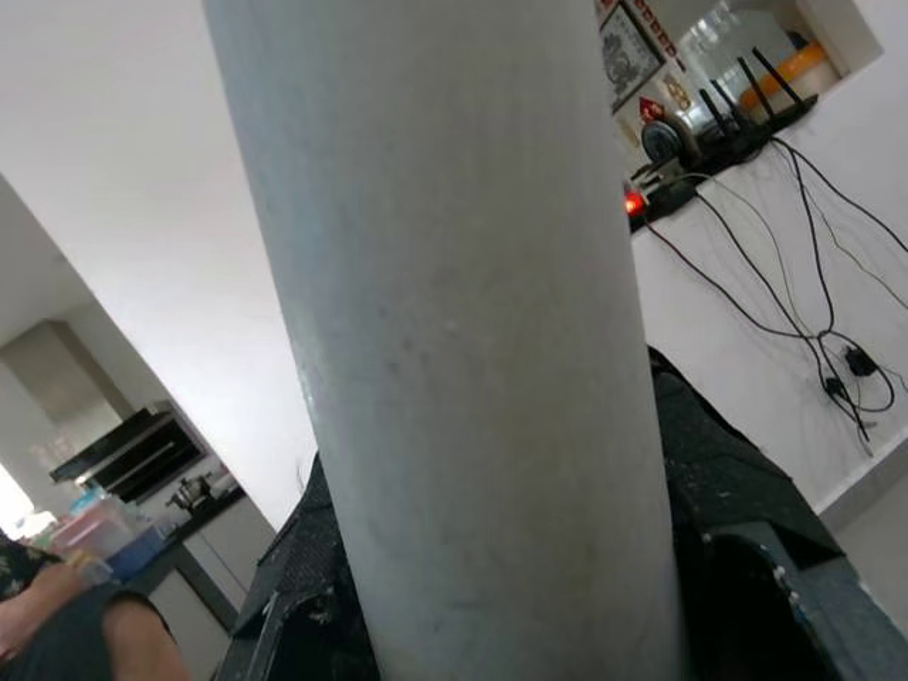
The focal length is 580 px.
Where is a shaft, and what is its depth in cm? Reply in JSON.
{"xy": [468, 355], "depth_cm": 5.2}
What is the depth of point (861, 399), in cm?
107.5
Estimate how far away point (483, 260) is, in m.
0.053
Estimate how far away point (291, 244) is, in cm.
5.7
